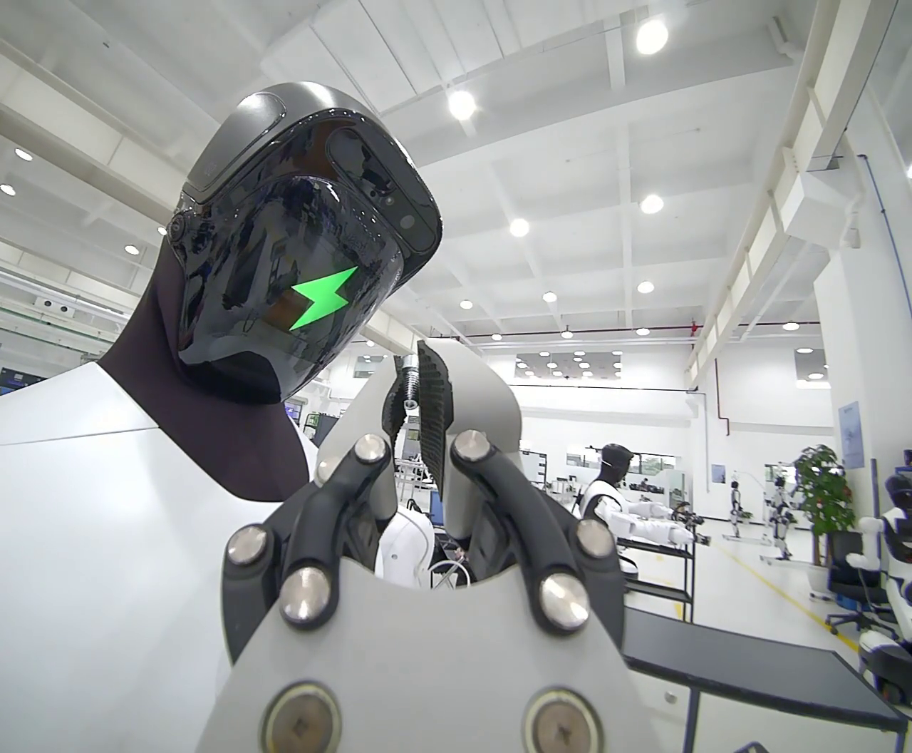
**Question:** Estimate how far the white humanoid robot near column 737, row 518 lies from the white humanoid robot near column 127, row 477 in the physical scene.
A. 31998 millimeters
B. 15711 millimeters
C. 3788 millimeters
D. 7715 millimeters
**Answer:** D

